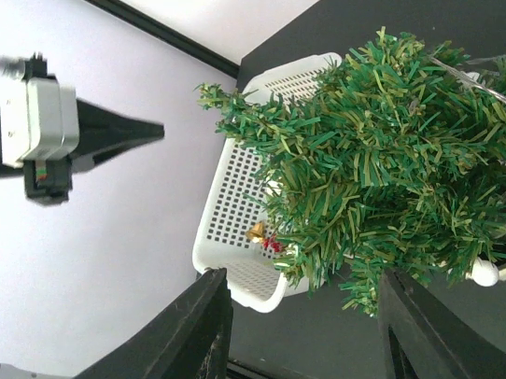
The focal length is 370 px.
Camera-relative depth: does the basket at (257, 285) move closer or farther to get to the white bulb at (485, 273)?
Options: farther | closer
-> closer
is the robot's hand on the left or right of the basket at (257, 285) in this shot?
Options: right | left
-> right
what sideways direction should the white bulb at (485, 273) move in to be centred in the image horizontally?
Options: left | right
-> left
